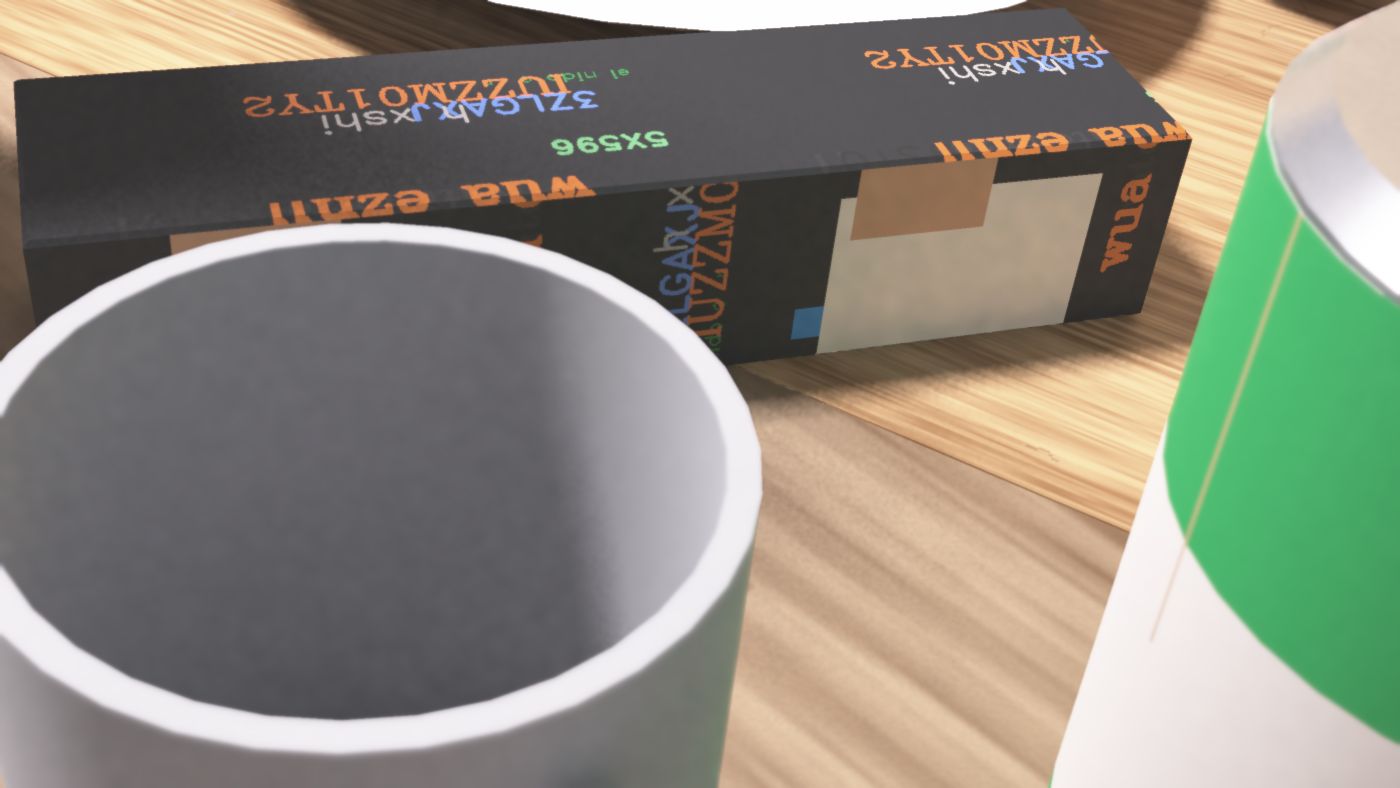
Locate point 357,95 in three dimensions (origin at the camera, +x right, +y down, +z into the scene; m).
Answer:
(-0.053, -0.046, 0.281)

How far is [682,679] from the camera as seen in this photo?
0.15m

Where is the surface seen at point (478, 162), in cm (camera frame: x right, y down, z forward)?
(-3.3, -3.4, 26.9)

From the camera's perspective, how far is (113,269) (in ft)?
0.82

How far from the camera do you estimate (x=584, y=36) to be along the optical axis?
0.38 m

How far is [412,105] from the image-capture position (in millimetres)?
280

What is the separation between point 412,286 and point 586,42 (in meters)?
0.13

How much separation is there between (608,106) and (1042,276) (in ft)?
0.26

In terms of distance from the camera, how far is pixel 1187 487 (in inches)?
6.67

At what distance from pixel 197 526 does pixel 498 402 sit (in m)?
0.04

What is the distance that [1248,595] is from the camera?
0.525ft

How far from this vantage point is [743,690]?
24.2cm

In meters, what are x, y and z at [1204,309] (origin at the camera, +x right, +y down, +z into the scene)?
(0.049, -0.008, 0.174)

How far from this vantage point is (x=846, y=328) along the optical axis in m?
0.30

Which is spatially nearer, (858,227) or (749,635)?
(749,635)

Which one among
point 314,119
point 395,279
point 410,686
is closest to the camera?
point 395,279

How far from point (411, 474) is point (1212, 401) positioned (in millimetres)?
87

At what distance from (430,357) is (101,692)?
0.215 ft

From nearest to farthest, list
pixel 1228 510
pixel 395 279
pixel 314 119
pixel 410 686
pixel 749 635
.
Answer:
pixel 1228 510
pixel 395 279
pixel 410 686
pixel 749 635
pixel 314 119

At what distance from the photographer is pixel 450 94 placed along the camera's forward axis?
0.28 meters

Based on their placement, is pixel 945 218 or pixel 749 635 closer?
pixel 749 635

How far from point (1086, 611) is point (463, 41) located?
0.19 meters
